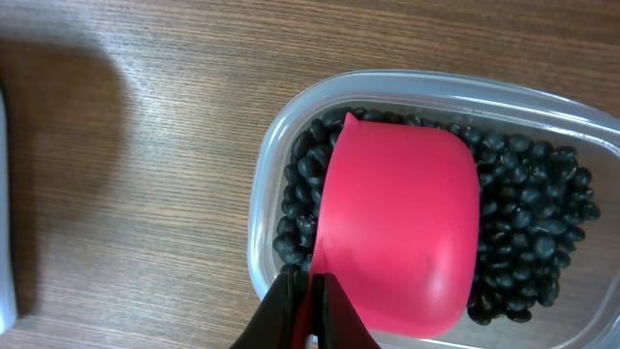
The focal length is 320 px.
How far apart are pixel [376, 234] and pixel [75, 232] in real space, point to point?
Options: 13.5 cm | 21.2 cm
21.2 cm
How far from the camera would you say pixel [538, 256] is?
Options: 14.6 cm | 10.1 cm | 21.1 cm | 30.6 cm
14.6 cm
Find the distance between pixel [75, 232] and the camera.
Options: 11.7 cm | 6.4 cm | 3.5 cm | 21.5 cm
21.5 cm
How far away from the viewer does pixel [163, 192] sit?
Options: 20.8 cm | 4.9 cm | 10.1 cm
20.8 cm
